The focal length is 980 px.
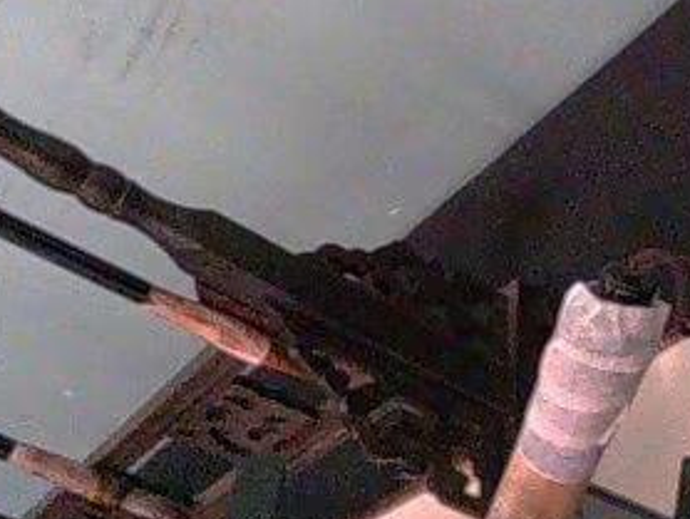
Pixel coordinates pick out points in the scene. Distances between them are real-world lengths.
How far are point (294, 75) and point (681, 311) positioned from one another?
21.9 centimetres

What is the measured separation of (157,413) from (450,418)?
4.36 inches

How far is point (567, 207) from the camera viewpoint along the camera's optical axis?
376 mm

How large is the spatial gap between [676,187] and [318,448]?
15.1 centimetres

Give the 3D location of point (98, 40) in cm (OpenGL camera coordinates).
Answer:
(-10.9, 9.7, -43.8)

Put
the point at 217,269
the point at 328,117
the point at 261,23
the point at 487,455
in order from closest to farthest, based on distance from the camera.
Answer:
the point at 217,269 < the point at 487,455 < the point at 261,23 < the point at 328,117

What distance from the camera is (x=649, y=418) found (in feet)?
0.922

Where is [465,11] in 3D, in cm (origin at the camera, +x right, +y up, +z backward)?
(5.0, 10.3, -39.7)

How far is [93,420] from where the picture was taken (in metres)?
0.701

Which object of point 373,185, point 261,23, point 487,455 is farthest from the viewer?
point 373,185

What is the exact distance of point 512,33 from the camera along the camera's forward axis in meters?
0.403

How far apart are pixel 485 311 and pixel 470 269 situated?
0.093 meters

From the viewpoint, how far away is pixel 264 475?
6.38 inches

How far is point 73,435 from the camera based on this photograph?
0.720 metres

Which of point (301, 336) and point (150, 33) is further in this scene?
point (150, 33)

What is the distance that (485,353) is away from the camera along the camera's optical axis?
12.53 inches

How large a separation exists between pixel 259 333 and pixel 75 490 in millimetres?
125

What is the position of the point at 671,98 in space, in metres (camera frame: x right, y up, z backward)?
(0.119, 0.059, -0.345)

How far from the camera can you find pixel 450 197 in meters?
0.473

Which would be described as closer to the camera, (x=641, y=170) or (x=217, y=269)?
(x=217, y=269)

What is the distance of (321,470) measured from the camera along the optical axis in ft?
1.473

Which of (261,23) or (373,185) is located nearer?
(261,23)

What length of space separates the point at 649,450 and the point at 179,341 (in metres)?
0.385
